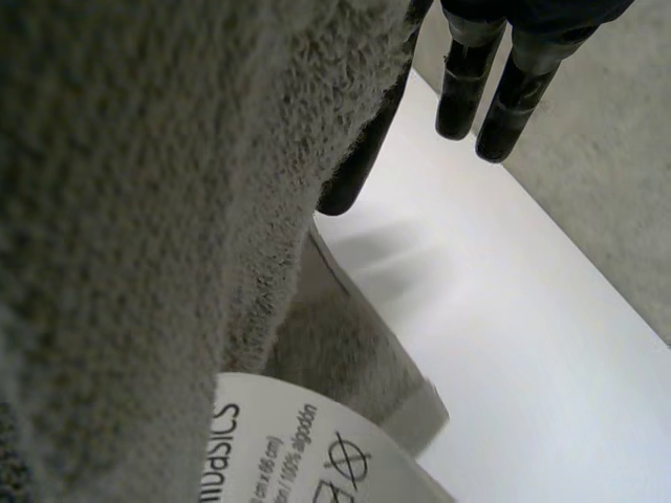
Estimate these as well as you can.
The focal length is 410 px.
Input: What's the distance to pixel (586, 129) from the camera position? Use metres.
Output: 0.453 meters
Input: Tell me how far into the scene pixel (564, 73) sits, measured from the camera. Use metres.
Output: 0.455 meters
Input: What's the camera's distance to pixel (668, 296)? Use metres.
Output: 0.437 meters
